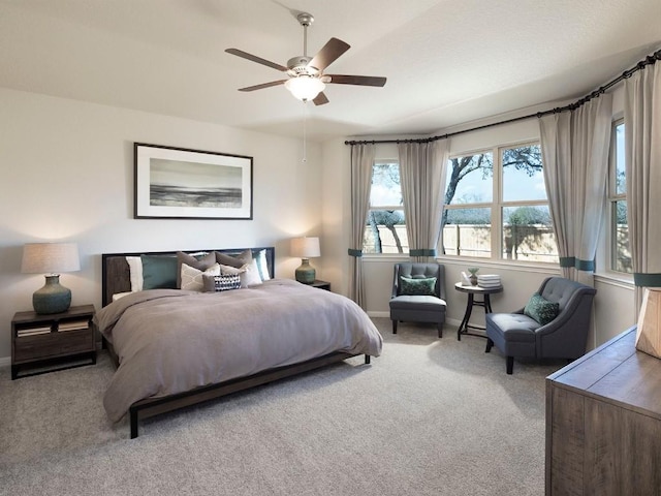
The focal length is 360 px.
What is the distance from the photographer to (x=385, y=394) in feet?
9.90

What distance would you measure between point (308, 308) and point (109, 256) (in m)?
2.56

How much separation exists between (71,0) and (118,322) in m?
2.47

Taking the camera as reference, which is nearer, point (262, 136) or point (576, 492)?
point (576, 492)

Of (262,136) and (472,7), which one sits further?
(262,136)

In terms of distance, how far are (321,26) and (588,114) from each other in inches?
112

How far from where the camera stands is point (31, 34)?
2.85m

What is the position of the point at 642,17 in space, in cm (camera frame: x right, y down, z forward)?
(218, -161, 249)

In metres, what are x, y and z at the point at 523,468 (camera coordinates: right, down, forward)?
(1.12, 1.28, 2.08)

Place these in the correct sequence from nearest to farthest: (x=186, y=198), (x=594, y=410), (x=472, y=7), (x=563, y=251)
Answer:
(x=594, y=410) → (x=472, y=7) → (x=563, y=251) → (x=186, y=198)

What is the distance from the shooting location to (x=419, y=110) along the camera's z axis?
14.7 feet

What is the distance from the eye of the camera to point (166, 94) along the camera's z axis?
3.96 meters

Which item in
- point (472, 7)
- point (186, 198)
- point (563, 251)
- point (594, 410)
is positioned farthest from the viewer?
point (186, 198)

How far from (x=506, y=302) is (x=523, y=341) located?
1281 mm

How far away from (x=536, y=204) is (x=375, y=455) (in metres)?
3.58

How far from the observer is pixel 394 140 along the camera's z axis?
5488 millimetres

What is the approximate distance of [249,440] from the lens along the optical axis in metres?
2.37

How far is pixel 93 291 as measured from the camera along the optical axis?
4129 mm

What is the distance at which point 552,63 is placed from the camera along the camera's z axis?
3174mm

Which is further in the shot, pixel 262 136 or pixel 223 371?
pixel 262 136

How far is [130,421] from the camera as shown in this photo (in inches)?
94.5

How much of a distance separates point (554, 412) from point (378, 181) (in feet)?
15.3

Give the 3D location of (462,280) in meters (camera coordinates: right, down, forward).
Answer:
(1.76, 0.43, 4.79)
